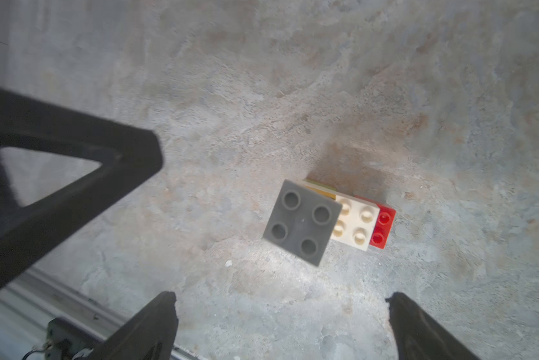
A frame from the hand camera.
1. From where the fingers are now, what move reaches the grey lego brick at <304, 215>? Give all three directions.
Move 0.011 meters to the right, 0.023 meters up and 0.027 meters forward.
